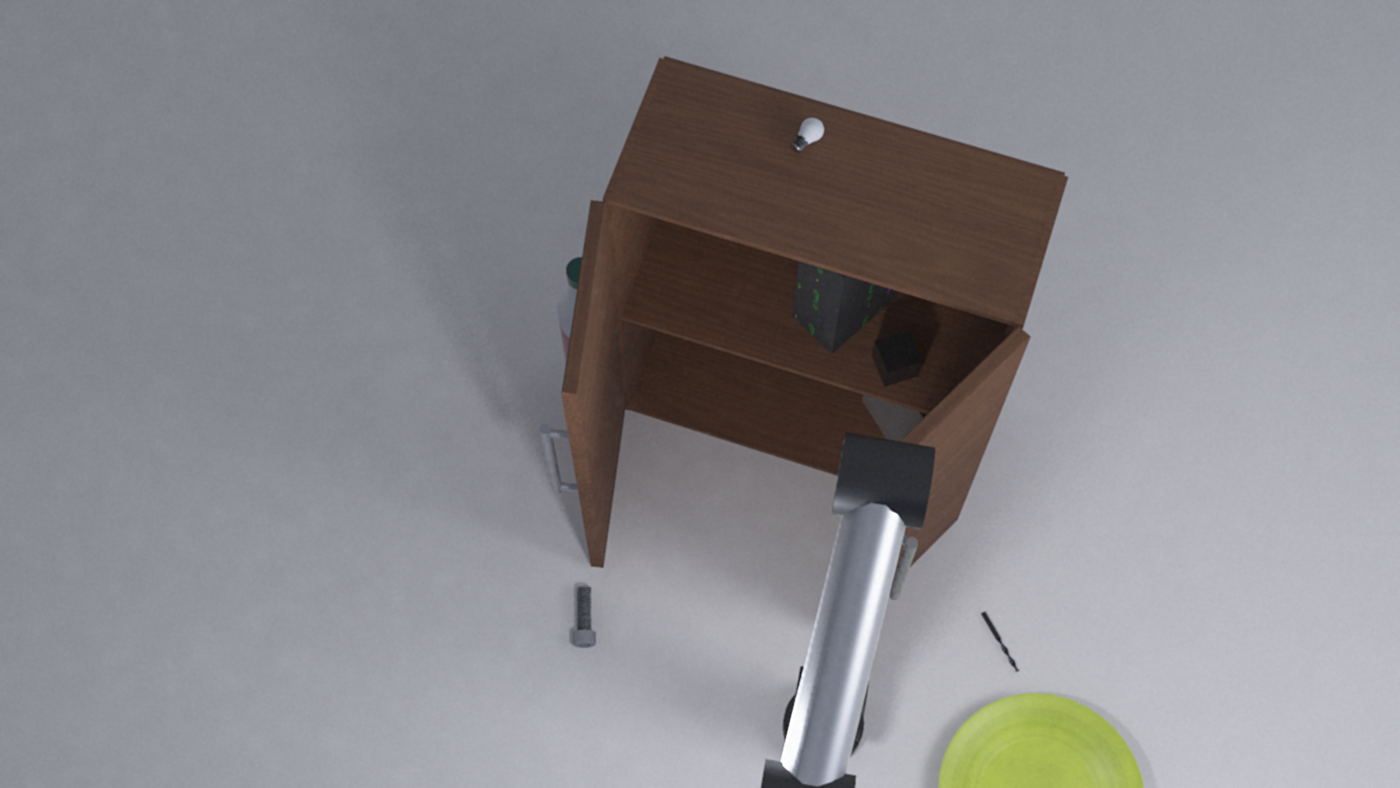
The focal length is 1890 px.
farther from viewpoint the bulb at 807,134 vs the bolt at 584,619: the bolt
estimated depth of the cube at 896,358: 1.84m
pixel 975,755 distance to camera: 1.97m
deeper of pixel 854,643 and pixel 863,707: pixel 863,707
